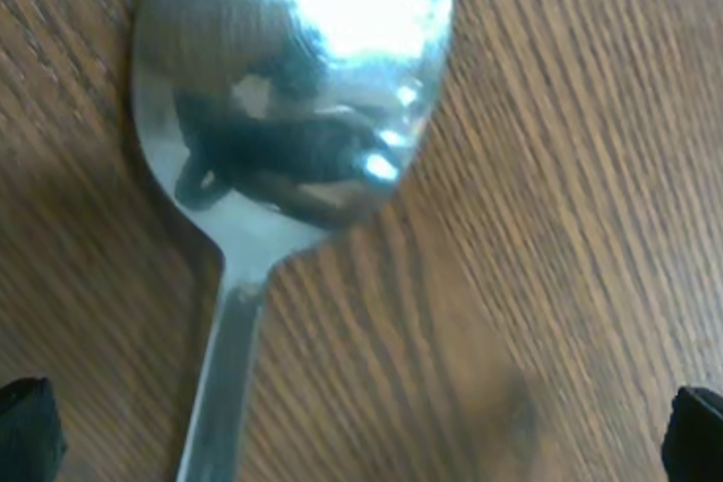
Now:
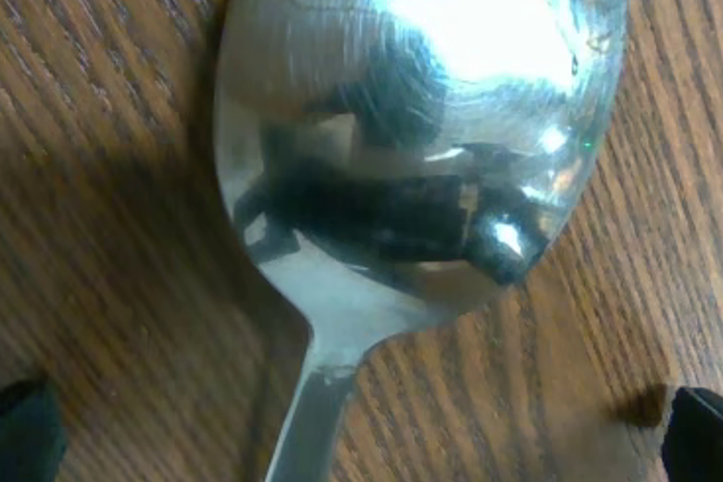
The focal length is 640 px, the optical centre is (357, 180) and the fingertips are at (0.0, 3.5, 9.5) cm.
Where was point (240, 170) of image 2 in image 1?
[162, 130]
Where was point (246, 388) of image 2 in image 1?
[184, 314]
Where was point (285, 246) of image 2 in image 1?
[200, 189]
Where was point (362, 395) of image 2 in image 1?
[280, 315]
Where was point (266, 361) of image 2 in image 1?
[198, 291]
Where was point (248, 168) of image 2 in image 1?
[167, 124]
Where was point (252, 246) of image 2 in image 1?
[173, 192]
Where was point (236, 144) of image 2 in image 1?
[158, 107]
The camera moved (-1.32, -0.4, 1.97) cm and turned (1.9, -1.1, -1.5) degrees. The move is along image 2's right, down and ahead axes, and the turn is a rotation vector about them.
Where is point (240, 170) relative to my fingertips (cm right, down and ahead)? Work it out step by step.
Same point in image 1: (162, 130)
Lens distortion: small
With the camera's turn undone = (162, 130) rotated by (-1.9, 1.1, 1.5) degrees = (177, 147)
Parallax in x = 177 - 240 = -63 px
Pixels from centre = 177 - 357 = -180 px
Depth = (focal length × move right - pixels from centre × move ahead) / parallax = (640 × (-1.32) - (-180) × 1.97) / (-63) = (-844.8 - (-354.6)) / (-63) = -490.2 / (-63) = 7.8 cm
Right of the camera = (x - centre x) × depth / focal length = (240 - 357) × 7.8 / 640 = -1.4 cm
Down from the camera = (y - centre y) × depth / focal length = (170 - 180) × 7.8 / 640 = -0.1 cm
Offset = (right, down, depth) - fingertips = (-1.4, -0.1, 7.8) - (0.0, 3.5, 9.5) = (-1.4, -3.6, -1.7) cm
Between the fingers? no
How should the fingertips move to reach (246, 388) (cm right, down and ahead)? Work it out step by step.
Same point in image 1: (184, 314)
Lens distortion: small
With the camera's turn undone = (184, 314) rotated by (-1.9, 1.1, 1.5) degrees = (192, 331)
Parallax in y = 331 - 388 = -57 px
Pixels from centre = 331 - 180 = 151 px
Depth = (focal length × move down - pixels from centre × move ahead) / parallax = (640 × (-0.4) - 151 × 1.97) / (-57) = (-256 - 297.47) / (-57) = -553.47 / (-57) = 9.7 cm
Right of the camera = (x - centre x) × depth / focal length = (246 - 357) × 9.7 / 640 = -1.7 cm
Down from the camera = (y - centre y) × depth / focal length = (388 - 180) × 9.7 / 640 = 3.2 cm
Offset = (right, down, depth) - fingertips = (-1.7, 3.2, 9.7) - (0.0, 3.5, 9.5) = (-1.7, -0.3, 0.2) cm
Between the fingers? yes
